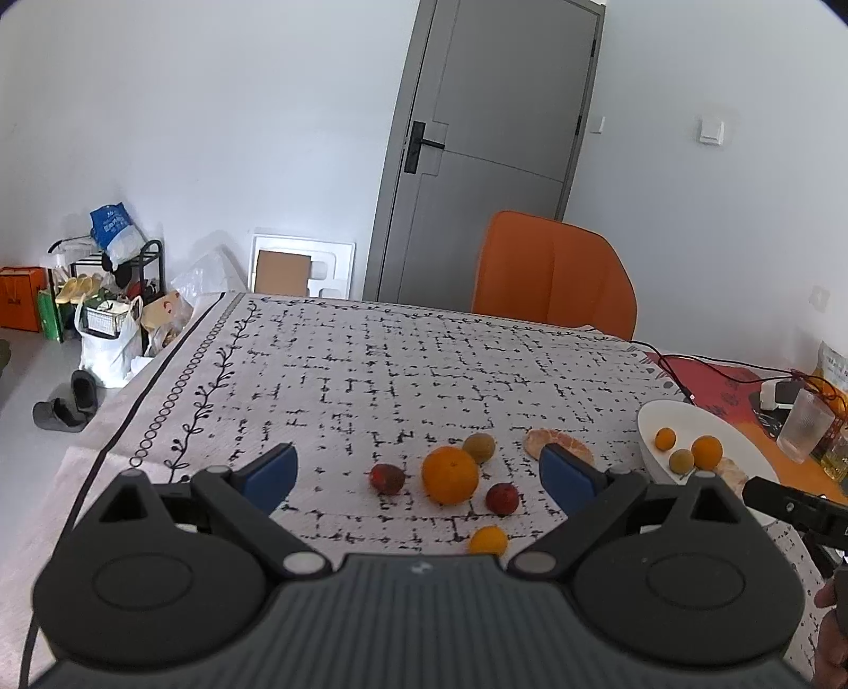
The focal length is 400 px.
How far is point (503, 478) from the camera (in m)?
0.307
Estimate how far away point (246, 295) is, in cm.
52.6
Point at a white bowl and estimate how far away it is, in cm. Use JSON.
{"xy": [690, 422], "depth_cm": 39.0}
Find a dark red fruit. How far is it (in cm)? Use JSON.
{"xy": [502, 498], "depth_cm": 26.6}
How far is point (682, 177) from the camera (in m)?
1.009
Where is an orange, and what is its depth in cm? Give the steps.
Position in the image: (449, 469)
Edge pixels: (423, 483), (477, 466)
Size in the image = sqrt((477 - 423)^2 + (483 - 466)^2) = 57 px
True size: about 4.0 cm
Depth = focal length * true size / size in the image = 400 * 4.0 / 57 = 28.1 cm
